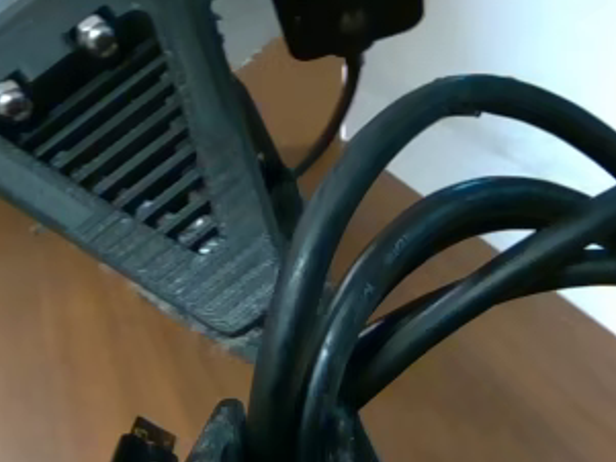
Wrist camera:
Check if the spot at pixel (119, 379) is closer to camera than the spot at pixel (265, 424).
No.
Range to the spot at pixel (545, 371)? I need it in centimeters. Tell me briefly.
Estimated at 62.7 cm.
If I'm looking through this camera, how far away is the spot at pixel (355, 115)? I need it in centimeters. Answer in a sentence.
It's about 110.5 cm away.
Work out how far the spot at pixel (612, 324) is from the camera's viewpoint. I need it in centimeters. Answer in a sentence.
The depth is 67.7 cm.
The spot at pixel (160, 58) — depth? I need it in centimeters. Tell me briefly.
Roughly 12.8 cm.
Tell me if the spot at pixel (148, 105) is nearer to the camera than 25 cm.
Yes.
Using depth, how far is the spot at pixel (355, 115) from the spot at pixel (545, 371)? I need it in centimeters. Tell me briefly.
Close to 59.5 cm.
